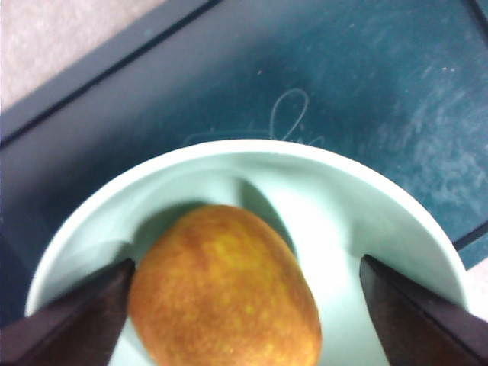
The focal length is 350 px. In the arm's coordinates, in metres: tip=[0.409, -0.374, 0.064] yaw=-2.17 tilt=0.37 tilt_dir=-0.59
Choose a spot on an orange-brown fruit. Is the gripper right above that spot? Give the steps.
Orange-brown fruit: pixel (225, 290)
Going straight down, the gripper lands at: (252, 266)
Error right in the image ≈ -0.008 m
Error up in the image ≈ -0.002 m
Image right, in the arm's axes = (cos(yaw), sin(yaw)) = (cos(-2.17), sin(-2.17)) = (-0.564, -0.826)
Image up, in the arm's axes = (-sin(yaw), cos(yaw)) = (0.826, -0.564)
Move = error right × image right + error up × image up = -0.008 × (-0.564, -0.826) + (-0.002) × (0.826, -0.564) = (0.003, 0.008) m
New position = tip + move = (0.409, -0.374) + (0.003, 0.008) = (0.412, -0.366) m
Length of the move = √(0.003² + 0.008²) = 0.009 m
Lined up (within 0.02 m)? 0.009 < 0.02, so yes
